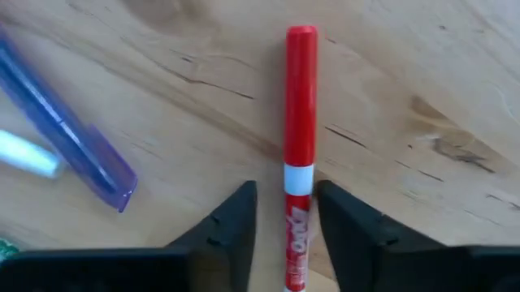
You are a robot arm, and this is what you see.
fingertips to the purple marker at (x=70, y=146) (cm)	7.8
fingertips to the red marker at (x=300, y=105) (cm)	4.8
